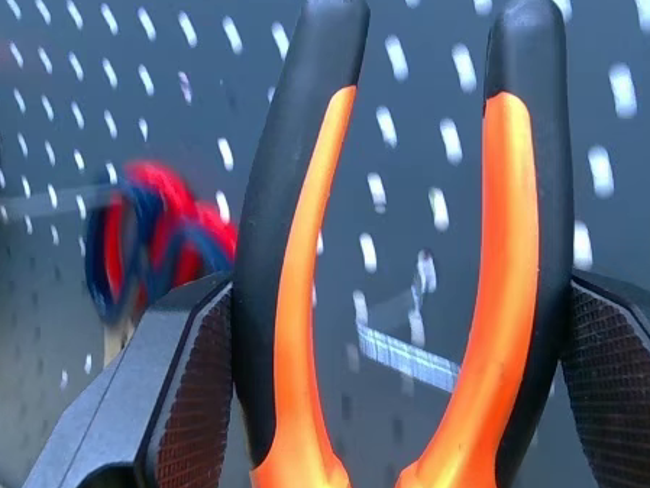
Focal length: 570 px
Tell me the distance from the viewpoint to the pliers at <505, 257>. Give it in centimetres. 8.0 centimetres
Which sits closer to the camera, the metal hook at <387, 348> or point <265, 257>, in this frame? point <265, 257>
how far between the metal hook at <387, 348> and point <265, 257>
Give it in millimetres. 104 millimetres
